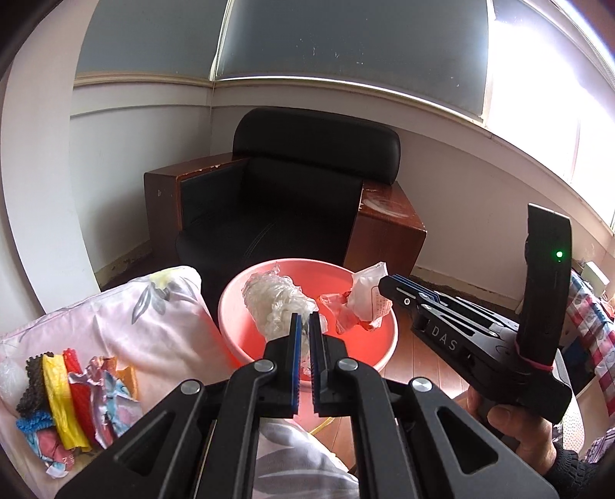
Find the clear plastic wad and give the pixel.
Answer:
[277, 303]

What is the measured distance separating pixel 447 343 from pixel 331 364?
0.064m

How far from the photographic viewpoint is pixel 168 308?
0.282 metres

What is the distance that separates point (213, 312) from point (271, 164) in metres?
0.692

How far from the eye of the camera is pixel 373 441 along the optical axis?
1.81 inches

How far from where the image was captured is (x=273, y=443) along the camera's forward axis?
0.166 meters

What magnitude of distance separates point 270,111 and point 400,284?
3.811 ft

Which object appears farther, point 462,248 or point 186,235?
point 462,248

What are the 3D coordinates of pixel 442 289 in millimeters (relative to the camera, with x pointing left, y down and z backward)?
(-852, 179, -1295)

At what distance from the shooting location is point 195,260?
0.685 metres

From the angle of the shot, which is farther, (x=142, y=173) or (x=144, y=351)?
(x=142, y=173)

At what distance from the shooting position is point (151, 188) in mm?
664

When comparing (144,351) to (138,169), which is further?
(138,169)

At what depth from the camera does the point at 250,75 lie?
3.429 ft

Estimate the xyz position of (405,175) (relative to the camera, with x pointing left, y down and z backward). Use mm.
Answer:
(-517, -440, -1094)

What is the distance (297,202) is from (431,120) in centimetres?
79.2

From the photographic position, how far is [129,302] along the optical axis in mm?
263

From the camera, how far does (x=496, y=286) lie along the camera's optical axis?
3.961 feet
